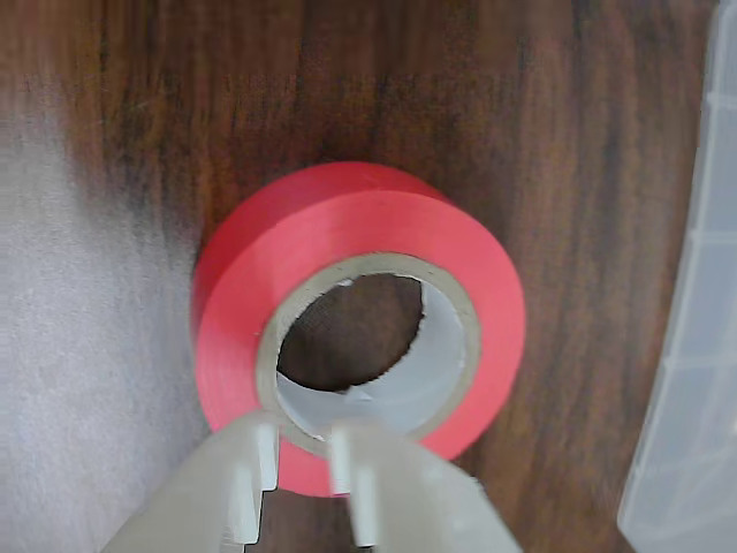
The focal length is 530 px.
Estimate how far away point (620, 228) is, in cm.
12.9
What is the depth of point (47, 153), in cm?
8.9
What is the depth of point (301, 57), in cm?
9.5
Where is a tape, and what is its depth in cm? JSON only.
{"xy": [334, 224], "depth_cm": 8.9}
